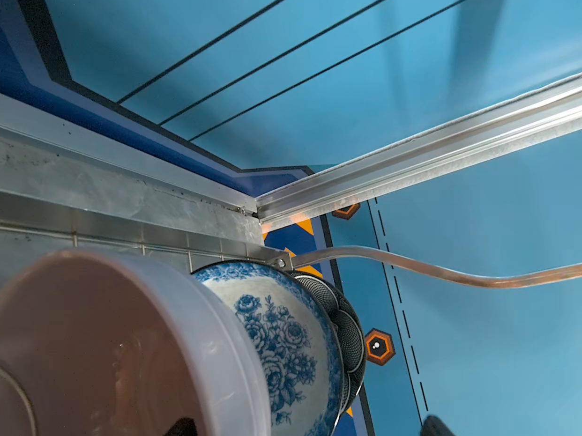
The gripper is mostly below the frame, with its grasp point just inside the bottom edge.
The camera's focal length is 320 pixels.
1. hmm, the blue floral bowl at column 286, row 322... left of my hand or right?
Left, no doubt.
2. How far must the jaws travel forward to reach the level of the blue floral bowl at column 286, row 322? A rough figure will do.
Looks like 11 cm.
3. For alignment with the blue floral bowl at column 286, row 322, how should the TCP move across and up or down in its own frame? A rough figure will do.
It's 2 cm to the left and 5 cm down.
